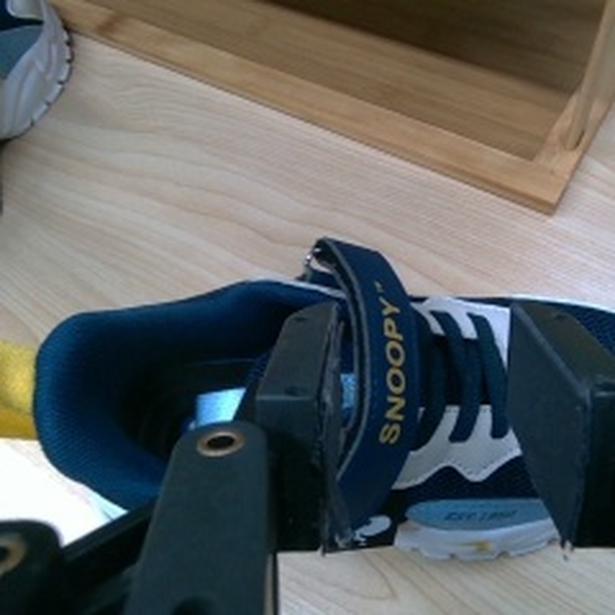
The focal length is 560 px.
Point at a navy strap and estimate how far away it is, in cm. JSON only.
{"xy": [380, 439], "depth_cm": 14.5}
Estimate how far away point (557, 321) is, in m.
0.093
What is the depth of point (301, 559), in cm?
21.3
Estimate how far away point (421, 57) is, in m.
0.334
